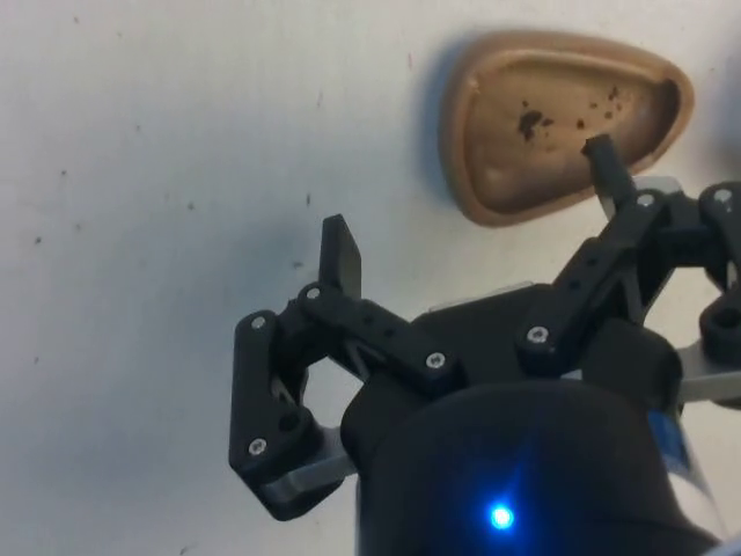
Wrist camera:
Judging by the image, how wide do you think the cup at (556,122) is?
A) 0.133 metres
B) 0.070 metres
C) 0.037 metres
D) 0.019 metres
B
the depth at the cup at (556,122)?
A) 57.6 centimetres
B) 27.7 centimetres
B
